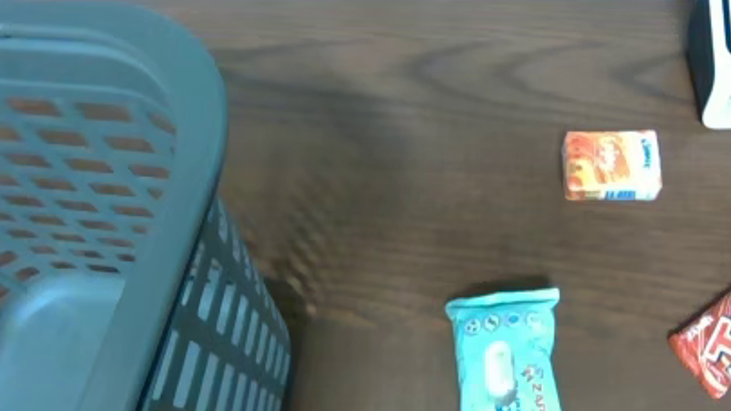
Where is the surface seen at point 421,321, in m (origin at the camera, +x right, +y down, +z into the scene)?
(0.044, 0.091, 0.453)

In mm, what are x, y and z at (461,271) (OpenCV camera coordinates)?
(78, 53, 466)

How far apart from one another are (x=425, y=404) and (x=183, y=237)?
28.8cm

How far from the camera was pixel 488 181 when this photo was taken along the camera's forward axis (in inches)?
19.70

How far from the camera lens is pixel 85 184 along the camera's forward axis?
349mm

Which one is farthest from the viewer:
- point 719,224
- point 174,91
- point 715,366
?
point 719,224

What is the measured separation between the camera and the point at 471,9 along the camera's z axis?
1.945 ft

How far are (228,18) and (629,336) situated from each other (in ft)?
1.628

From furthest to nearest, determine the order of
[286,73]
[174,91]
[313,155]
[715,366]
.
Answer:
[286,73], [313,155], [715,366], [174,91]

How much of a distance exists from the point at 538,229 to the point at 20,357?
1.371 feet

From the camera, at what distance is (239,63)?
60.8 cm

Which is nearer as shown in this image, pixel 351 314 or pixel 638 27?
pixel 351 314

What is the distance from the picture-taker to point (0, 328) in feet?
1.560

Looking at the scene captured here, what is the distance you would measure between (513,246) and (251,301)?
0.232 meters

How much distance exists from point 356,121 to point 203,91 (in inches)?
13.44

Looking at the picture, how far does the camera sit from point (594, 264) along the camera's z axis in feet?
1.475

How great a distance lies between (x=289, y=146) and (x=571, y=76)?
0.880 ft

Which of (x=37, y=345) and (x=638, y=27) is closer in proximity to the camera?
(x=37, y=345)

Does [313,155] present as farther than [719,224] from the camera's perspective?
Yes

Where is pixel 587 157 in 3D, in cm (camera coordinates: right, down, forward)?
(18.2, -3.9, 46.6)

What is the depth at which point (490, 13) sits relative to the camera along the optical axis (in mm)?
588

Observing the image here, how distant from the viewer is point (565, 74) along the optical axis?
539mm

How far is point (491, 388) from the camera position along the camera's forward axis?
38.8 cm
